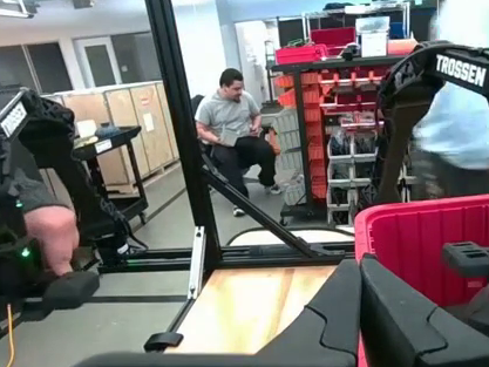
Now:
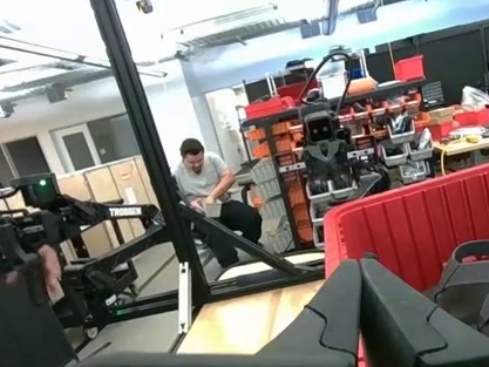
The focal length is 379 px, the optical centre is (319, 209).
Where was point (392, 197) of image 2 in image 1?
[429, 209]
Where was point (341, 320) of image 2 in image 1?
on the gripper
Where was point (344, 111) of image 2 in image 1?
[380, 73]
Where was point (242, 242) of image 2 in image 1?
[258, 213]
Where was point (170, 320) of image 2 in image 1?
[181, 280]
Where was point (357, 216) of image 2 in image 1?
[389, 221]
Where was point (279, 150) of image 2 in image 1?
[305, 102]
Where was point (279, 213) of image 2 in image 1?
[295, 166]
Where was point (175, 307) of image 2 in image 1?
[186, 268]
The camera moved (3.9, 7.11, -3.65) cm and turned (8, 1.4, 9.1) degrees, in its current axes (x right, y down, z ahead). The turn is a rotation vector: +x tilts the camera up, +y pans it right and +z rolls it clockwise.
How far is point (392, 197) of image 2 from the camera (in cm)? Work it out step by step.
In image 1: (429, 209)
Lens distortion: small
Without the rotation = (429, 209) rotated by (-8, -1.4, -9.1) degrees = (423, 245)
Shift in y = 245 - 197 = 48 px
Pixels from centre = 245 - 209 = 36 px
Depth = (focal length * move down - pixels from centre * move ahead) / shift = (379 * 7.11 - 36 * (-3.65)) / 48 = (2694.69 - (-131.4)) / 48 = 2826.09 / 48 = 58.9 cm
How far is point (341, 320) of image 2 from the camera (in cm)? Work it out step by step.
In image 1: it moves with the camera, so can't triangulate
Depth ≈ 6.8 cm
